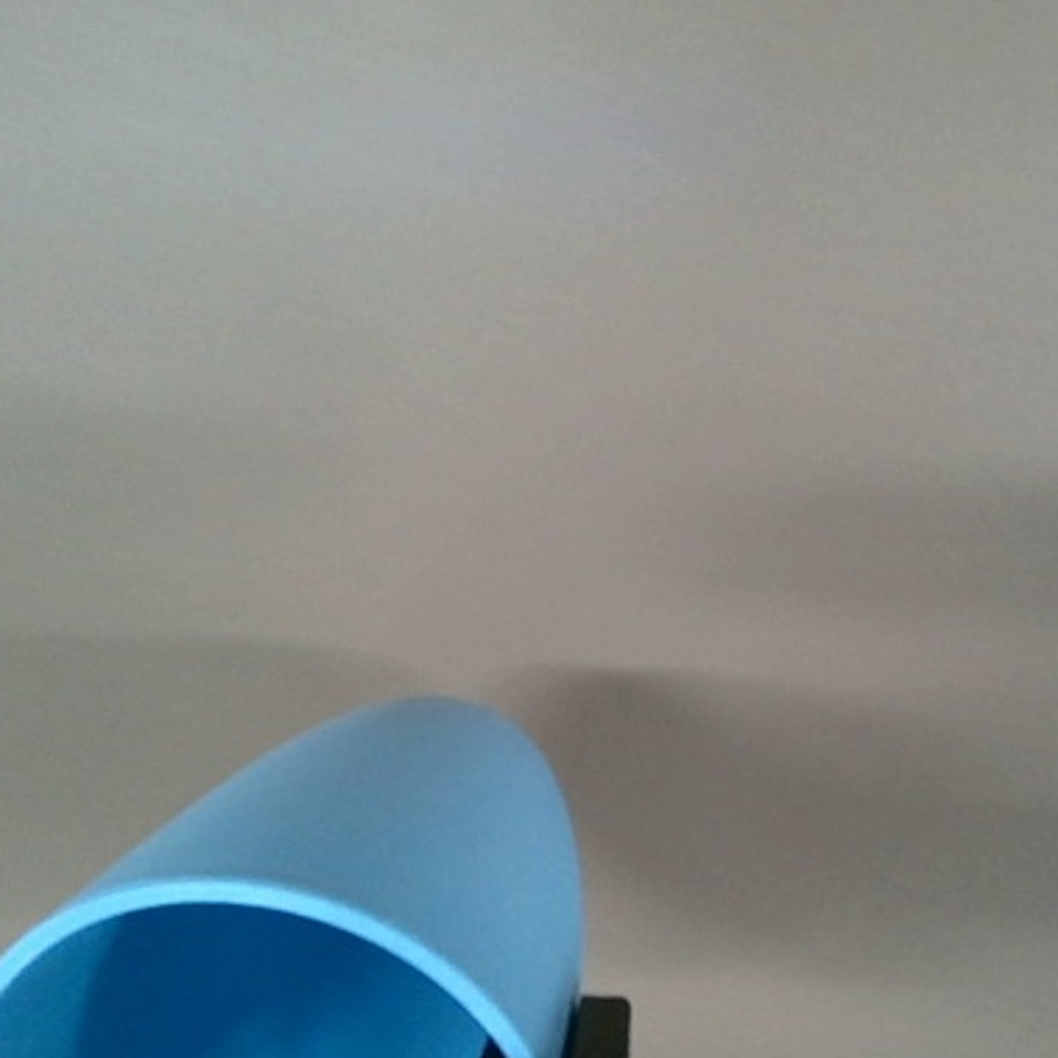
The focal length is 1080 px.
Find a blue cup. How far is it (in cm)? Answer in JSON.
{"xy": [302, 964], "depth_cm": 20.1}
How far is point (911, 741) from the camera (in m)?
0.284
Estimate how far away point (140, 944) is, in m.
0.166
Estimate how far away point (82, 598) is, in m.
0.284
